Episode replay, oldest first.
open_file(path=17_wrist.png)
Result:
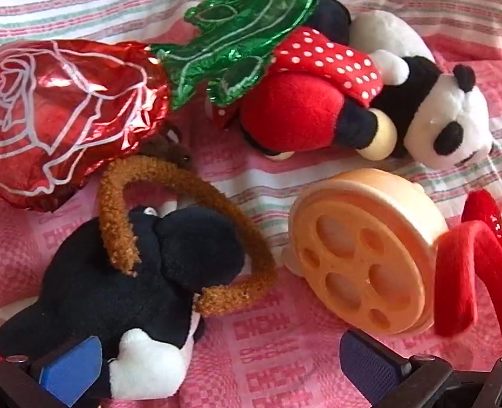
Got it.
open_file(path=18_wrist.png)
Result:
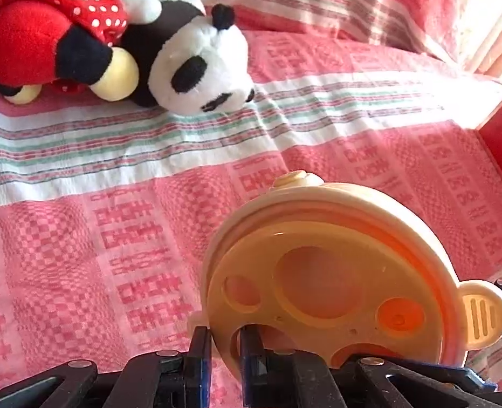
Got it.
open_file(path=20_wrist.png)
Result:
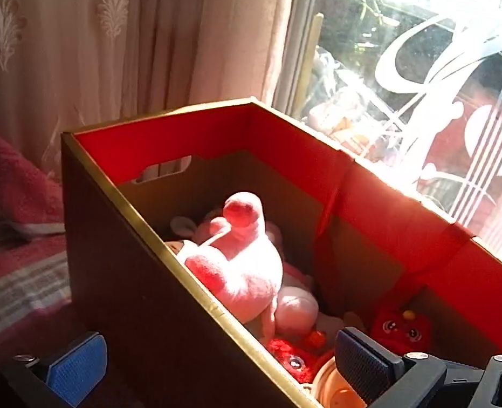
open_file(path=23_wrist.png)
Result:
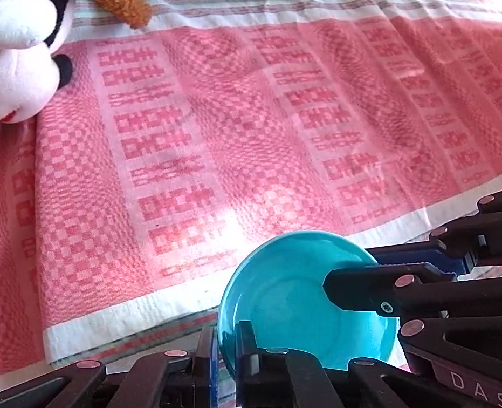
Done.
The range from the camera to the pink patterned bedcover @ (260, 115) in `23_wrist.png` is 237 mm.
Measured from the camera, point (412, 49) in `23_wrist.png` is 320 mm away.
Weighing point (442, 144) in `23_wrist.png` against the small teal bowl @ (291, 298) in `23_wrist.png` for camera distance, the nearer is the small teal bowl @ (291, 298) in `23_wrist.png`.
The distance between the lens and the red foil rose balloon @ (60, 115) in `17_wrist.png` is 203 mm.
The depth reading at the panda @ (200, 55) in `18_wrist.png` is 244 mm.
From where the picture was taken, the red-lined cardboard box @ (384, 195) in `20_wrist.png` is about 407 mm away.
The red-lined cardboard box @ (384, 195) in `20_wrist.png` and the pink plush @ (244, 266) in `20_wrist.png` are 173 mm apart.
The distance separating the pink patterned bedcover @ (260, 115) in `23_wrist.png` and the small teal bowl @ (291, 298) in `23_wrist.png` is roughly 118 mm.
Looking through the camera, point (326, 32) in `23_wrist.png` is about 298 mm away.
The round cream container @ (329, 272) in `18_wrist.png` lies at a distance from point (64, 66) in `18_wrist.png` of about 197 mm.
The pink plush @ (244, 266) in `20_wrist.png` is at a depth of 335 mm.
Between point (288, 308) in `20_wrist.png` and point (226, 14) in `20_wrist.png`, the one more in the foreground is point (288, 308) in `20_wrist.png`.
